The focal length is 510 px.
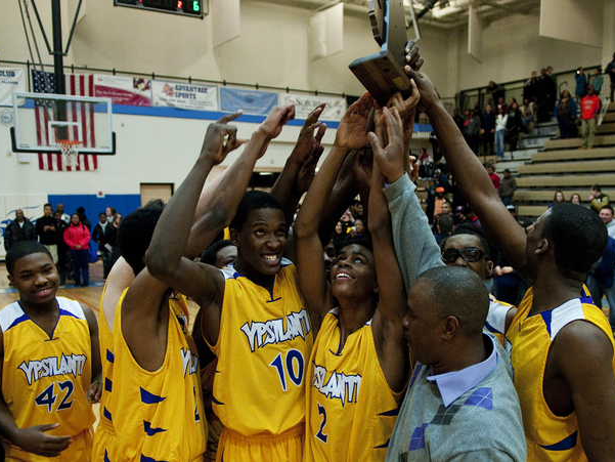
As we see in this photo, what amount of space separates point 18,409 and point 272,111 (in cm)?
175

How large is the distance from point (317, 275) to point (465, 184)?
2.29ft

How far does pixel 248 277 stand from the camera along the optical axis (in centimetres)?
217

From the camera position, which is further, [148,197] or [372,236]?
[148,197]

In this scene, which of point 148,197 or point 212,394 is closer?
point 212,394

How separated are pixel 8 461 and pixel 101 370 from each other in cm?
54

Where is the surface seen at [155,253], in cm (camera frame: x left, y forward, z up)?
(52, 173, -8)

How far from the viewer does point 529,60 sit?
19.6 meters

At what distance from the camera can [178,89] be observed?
1595cm

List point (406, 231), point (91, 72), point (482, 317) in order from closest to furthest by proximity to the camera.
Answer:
point (482, 317) < point (406, 231) < point (91, 72)

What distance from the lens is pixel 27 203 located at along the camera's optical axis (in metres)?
14.2

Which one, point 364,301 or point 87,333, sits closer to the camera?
point 364,301

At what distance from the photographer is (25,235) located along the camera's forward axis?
10.7 metres

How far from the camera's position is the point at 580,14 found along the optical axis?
15.5 meters

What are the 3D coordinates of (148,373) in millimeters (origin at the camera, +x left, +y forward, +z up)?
(604, 1939, -542)

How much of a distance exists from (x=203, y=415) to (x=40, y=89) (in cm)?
1391

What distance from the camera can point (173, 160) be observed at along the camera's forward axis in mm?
16072

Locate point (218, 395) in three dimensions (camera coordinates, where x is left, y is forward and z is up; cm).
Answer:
(35, 202, -65)

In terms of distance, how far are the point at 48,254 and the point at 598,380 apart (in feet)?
7.83

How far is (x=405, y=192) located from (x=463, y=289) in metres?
0.42

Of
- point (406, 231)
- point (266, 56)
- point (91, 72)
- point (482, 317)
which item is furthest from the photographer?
point (266, 56)

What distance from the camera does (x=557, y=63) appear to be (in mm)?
18787

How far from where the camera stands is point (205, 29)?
1720 cm
